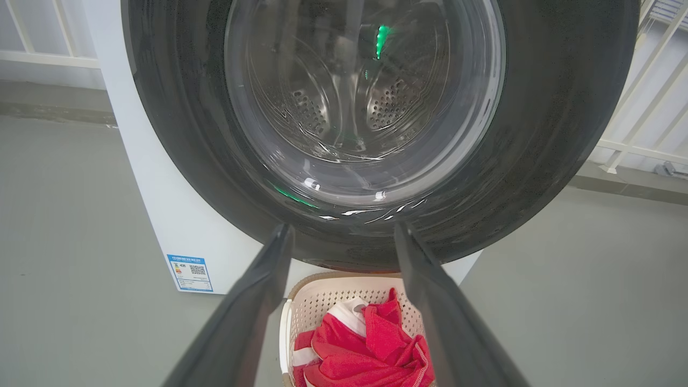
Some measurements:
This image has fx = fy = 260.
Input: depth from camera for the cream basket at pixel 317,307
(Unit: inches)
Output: 20.4 in
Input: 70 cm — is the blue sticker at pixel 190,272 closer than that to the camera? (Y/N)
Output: Y
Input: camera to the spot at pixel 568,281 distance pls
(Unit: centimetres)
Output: 76.1 cm
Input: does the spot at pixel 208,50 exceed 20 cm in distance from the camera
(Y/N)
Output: Y
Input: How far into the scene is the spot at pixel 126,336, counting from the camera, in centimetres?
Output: 48.7 cm
